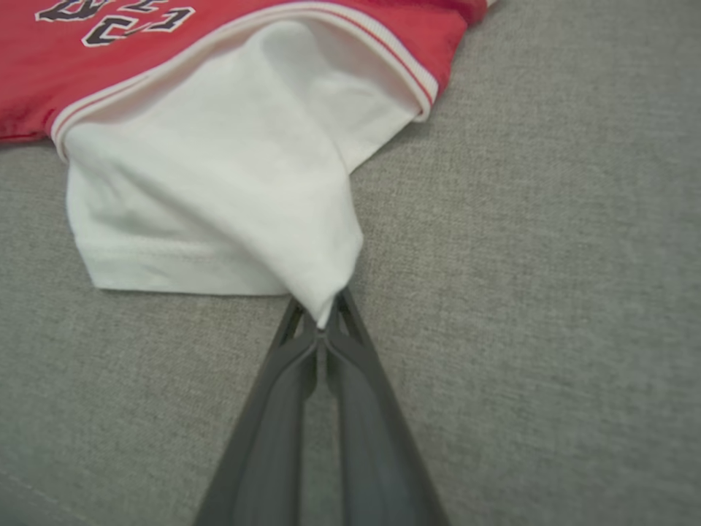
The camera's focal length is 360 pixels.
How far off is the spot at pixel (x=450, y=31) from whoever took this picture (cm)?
13 cm
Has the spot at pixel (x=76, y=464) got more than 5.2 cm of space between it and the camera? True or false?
true
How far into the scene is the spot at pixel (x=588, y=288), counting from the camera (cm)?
10 cm
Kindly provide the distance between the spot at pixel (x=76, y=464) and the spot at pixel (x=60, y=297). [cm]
5 cm
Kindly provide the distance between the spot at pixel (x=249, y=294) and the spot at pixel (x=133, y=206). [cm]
5 cm
